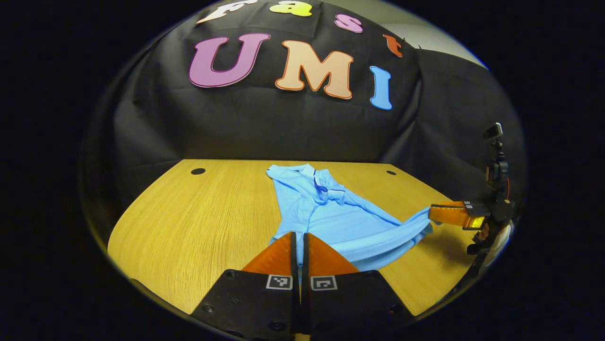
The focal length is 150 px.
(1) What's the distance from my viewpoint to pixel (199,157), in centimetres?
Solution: around 51.7 cm
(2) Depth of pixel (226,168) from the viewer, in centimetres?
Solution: around 48.2 cm
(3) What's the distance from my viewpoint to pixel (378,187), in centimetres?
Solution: around 45.9 cm
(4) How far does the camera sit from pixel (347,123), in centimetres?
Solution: around 61.6 cm
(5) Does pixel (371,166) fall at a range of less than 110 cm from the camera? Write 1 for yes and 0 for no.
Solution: 1
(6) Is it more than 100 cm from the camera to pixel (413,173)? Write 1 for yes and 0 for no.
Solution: 0
